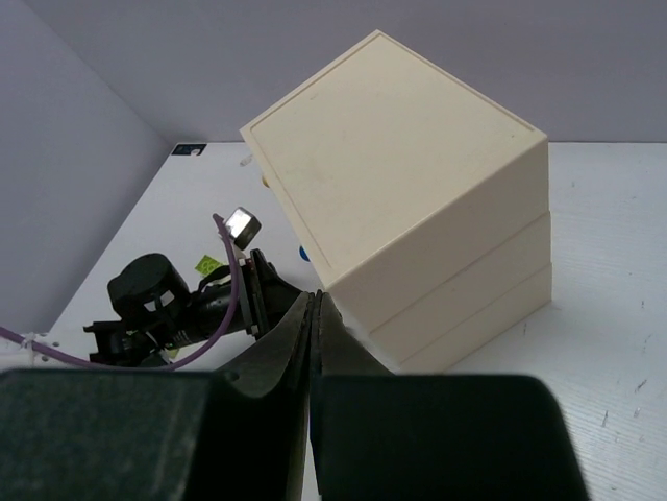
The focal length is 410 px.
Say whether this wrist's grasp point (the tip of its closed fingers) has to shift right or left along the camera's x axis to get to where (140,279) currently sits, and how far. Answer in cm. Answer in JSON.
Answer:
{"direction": "left", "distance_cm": 19.3}

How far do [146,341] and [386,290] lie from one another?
0.288m

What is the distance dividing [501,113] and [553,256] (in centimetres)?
24.3

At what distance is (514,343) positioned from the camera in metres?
0.426

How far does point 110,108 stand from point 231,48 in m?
0.411

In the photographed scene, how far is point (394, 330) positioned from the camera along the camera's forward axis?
33.5cm

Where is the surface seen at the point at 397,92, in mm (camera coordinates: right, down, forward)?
(53, -136, 337)

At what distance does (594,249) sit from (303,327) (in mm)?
442

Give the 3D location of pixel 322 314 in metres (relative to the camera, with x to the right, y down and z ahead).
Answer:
(-0.003, 0.017, 0.121)

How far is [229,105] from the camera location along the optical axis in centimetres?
76.1

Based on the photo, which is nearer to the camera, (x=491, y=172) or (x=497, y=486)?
(x=497, y=486)

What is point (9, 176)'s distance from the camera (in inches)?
29.46

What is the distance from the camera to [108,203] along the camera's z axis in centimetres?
90.1

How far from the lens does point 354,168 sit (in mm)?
312

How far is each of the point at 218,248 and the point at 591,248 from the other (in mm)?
550

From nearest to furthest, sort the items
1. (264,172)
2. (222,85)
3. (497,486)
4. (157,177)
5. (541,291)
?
(497,486)
(264,172)
(541,291)
(222,85)
(157,177)

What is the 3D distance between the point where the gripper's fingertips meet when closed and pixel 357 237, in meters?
0.131

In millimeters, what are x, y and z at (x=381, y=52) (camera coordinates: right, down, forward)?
(44, -188, 375)

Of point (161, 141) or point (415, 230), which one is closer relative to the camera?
point (415, 230)

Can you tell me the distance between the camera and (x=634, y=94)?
438mm

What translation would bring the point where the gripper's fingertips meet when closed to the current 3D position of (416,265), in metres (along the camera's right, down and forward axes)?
(0.064, -0.010, 0.138)

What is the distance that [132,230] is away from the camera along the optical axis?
861 millimetres

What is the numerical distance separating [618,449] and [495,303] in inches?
6.19

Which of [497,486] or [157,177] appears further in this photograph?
[157,177]

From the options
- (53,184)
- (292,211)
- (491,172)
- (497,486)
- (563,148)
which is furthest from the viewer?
(53,184)

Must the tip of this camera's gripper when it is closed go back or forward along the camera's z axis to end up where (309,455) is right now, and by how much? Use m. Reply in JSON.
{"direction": "back", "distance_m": 0.091}

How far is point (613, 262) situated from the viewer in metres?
0.425
